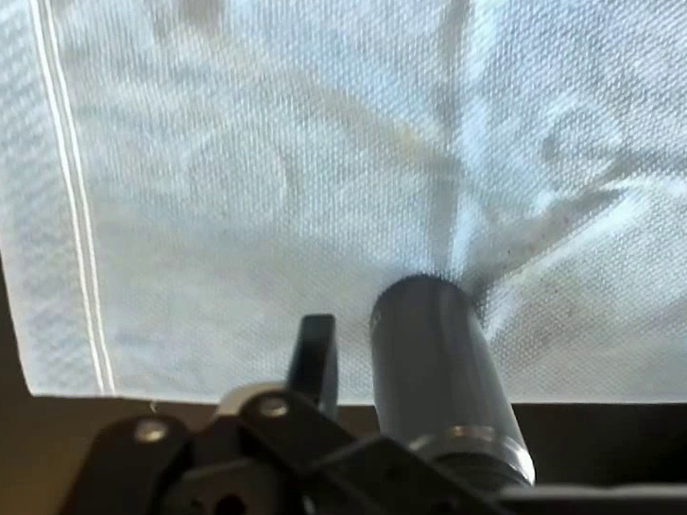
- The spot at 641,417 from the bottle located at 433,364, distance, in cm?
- 28.5 cm
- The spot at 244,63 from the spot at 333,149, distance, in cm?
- 8.2 cm
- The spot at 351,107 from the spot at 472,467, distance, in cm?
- 26.1 cm
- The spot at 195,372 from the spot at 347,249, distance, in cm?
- 16.2 cm
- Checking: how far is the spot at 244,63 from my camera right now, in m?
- 0.473 m
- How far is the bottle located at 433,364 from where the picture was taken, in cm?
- 43.1 cm
